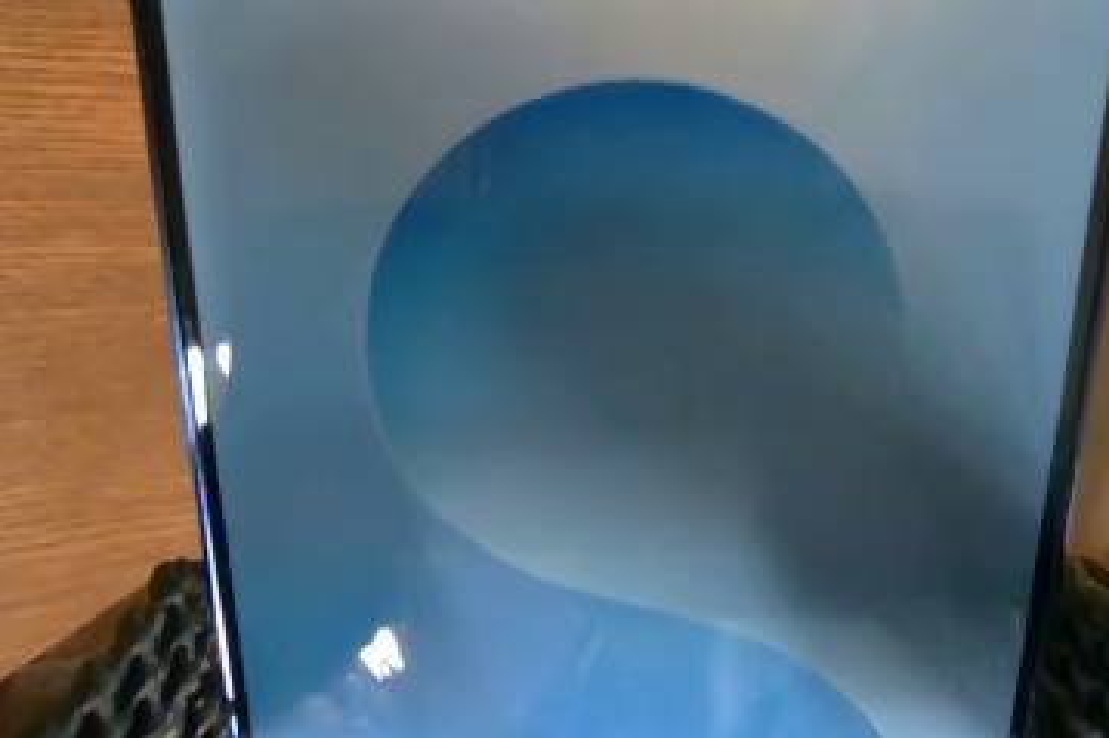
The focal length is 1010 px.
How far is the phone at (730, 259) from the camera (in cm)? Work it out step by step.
Real size ~ 7.9 cm
Edges: (168, 259), (1107, 259)
Size in the image = 1107 - 168 = 939 px
Depth = focal length * real size / size in the image = 1010 * 7.9 / 939 = 8.5 cm
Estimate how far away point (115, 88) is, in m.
0.195
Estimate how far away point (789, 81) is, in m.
0.080
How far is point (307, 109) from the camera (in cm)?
8.0
